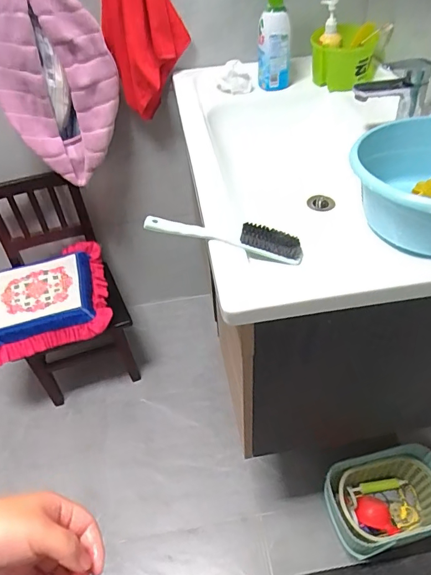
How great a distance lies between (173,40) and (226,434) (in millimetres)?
1050

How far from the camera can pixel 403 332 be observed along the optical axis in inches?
26.66

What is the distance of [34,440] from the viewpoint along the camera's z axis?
1.315m

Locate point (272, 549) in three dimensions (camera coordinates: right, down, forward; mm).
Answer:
(137, 633, 1060)

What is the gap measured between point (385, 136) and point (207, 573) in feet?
3.346

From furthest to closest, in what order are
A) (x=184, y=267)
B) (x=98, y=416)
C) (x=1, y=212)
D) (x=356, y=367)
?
(x=184, y=267) > (x=98, y=416) > (x=1, y=212) > (x=356, y=367)

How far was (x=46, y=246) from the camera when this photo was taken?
1.318 metres

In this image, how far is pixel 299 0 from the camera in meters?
1.018

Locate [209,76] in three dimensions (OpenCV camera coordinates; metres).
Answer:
(-0.016, -0.524, 1.086)

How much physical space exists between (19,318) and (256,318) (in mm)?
811

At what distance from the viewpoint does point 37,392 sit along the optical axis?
139.5 centimetres

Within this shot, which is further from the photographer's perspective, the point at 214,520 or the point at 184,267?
the point at 184,267

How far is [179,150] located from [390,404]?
32.94 inches

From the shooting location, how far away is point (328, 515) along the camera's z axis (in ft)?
3.598

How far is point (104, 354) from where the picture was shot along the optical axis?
1296mm

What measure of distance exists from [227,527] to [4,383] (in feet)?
2.747

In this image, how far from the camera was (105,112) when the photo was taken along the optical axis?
3.359 feet

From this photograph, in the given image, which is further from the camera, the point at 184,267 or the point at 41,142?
the point at 184,267

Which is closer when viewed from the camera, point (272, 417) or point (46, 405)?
point (272, 417)

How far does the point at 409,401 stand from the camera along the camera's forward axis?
83.0 centimetres

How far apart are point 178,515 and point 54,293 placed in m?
0.678

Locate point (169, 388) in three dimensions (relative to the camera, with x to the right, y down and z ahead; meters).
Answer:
(-0.148, 0.322, 1.404)

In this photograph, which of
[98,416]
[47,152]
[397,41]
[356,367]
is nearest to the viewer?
[356,367]
